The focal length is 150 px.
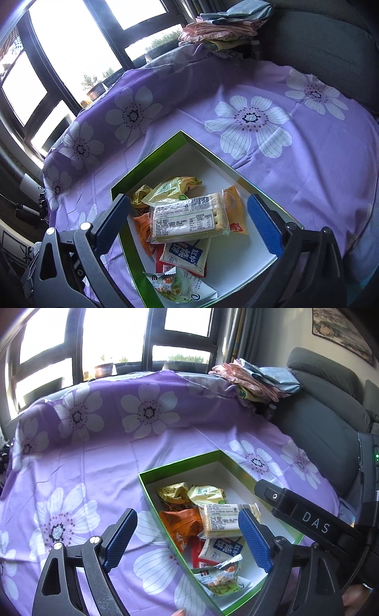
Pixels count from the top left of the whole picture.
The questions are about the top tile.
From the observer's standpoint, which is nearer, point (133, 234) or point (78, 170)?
point (133, 234)

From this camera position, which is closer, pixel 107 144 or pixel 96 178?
pixel 96 178

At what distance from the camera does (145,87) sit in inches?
20.36

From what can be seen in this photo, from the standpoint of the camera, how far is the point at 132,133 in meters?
0.54

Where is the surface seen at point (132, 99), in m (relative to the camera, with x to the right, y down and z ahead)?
(-0.238, -0.226, 0.530)

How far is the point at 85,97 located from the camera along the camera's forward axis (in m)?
0.97

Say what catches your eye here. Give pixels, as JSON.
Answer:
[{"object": "clear cracker pack", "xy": [189, 219]}]

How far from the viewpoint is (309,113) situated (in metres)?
0.28

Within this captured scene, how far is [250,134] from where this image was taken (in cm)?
30.9

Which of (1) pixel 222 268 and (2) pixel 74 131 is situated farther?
(2) pixel 74 131

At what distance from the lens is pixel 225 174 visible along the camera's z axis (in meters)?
0.23

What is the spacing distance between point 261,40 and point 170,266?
782 mm

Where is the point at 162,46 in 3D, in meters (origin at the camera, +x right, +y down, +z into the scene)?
(-0.262, -1.003, 1.057)

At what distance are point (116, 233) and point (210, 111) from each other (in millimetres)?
407

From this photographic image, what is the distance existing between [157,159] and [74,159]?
506mm

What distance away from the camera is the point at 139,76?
1.632ft

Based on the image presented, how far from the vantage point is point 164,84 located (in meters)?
0.51

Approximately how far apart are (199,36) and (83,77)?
1049 millimetres
